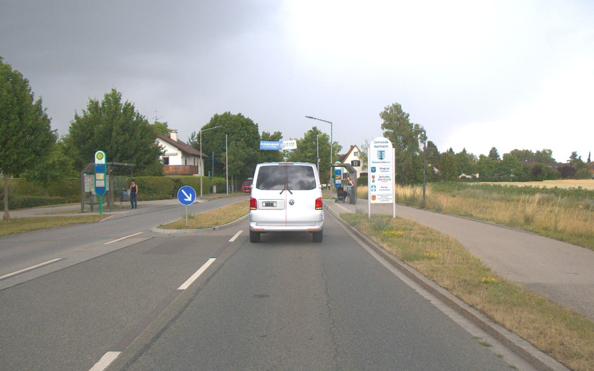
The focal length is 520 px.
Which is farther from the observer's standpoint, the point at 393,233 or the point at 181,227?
the point at 181,227

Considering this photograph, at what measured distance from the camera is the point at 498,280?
714 centimetres

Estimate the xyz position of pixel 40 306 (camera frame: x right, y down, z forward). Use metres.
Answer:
(-3.16, 1.42, 6.40)

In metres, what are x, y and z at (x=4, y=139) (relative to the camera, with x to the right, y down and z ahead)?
(-12.09, -1.81, 21.40)

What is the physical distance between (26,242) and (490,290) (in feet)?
41.4

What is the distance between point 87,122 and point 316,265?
2645cm

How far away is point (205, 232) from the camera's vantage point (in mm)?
15867

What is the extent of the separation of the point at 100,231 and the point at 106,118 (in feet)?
52.1

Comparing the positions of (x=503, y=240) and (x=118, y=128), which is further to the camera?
(x=118, y=128)

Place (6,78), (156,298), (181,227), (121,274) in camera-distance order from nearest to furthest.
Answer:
(156,298)
(121,274)
(181,227)
(6,78)

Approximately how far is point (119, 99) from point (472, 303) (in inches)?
1218

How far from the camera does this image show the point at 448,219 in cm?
1931

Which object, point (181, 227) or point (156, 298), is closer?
point (156, 298)

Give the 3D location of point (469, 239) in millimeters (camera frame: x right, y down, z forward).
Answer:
(4202, 1261, 12544)

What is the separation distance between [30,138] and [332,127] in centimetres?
2386

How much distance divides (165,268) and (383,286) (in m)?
3.91

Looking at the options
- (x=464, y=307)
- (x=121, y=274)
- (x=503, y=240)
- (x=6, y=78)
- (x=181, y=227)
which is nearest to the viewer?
(x=464, y=307)

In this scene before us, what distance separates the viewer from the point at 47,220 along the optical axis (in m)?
24.3

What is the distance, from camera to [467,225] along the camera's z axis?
16972 mm

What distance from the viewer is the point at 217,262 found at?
9.83m

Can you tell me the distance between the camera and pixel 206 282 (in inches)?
311

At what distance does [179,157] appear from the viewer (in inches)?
2963

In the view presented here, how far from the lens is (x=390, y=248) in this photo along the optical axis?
10771 mm
